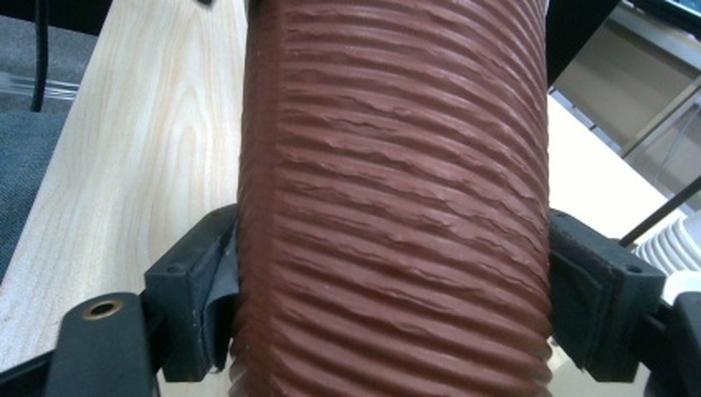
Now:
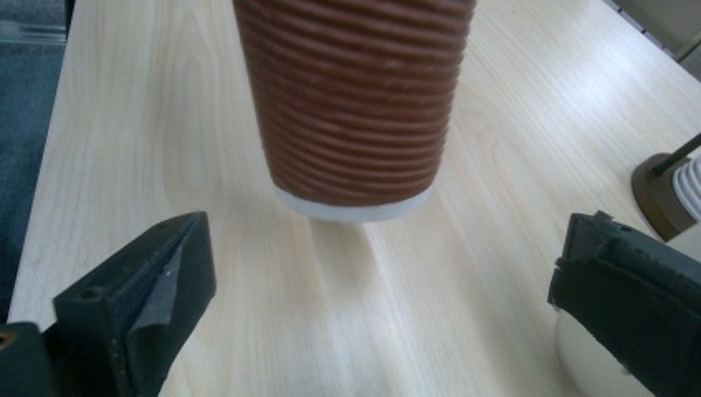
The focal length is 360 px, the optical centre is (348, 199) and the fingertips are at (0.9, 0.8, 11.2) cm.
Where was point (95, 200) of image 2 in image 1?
[76, 258]
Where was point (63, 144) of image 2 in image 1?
[53, 201]
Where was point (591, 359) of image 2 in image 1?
out of view
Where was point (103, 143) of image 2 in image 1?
[92, 201]
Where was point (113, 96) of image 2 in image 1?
[108, 158]
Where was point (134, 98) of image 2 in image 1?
[129, 161]
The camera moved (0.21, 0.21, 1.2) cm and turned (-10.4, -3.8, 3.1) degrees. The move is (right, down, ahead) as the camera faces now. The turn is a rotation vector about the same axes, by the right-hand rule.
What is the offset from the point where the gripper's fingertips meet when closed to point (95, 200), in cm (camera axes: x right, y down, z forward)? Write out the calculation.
In image 1: (76, 258)
Lens distortion: small
With the camera's turn undone = (76, 258) rotated by (10.4, 3.8, -3.1) degrees = (117, 204)
Disparity in x = 117 − 95 = 22 px
Pixels from centre = 117 − 348 = -231 px
Depth = (focal length × move right − pixels from centre × move ahead) / disparity = (360 × 0.21 − (-231) × 1.2) / 22 = (75.6 − (-277.2)) / 22 = 352.8 / 22 = 16.0 cm
Right of the camera ≈ -11.4 cm
Down from the camera ≈ 0.1 cm
From the fingertips = (right, down, depth) − fingertips = (-11.4, 0.1, 16.0) − (0.9, 0.8, 11.2) = (-12.3, -0.7, 4.8) cm
Between the fingers? no
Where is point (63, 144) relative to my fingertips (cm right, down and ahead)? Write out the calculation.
In image 1: (53, 201)
Lens distortion: small
With the camera's turn undone = (53, 201) rotated by (10.4, 3.8, -3.1) degrees = (87, 151)
Disparity in x = 87 − 63 = 24 px
Pixels from centre = 87 − 348 = -261 px
Depth = (focal length × move right − pixels from centre × move ahead) / disparity = (360 × 0.21 − (-261) × 1.2) / 24 = (75.6 − (-313.2)) / 24 = 388.8 / 24 = 16.2 cm
Right of the camera ≈ -13.0 cm
Down from the camera ≈ -2.5 cm
From the fingertips = (right, down, depth) − fingertips = (-13.0, -2.5, 16.2) − (0.9, 0.8, 11.2) = (-13.9, -3.3, 5.0) cm
Between the fingers? no
